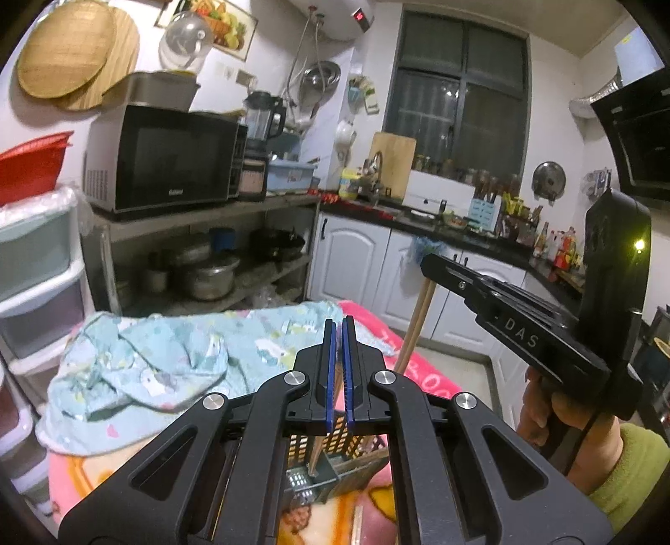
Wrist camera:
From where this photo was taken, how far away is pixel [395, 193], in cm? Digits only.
180.2
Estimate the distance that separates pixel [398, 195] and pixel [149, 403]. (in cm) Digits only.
184.9
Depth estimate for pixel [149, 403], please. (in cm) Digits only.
28.5
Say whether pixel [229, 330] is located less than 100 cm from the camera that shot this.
yes
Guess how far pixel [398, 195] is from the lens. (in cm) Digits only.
180.3
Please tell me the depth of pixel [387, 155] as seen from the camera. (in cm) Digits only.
174.1
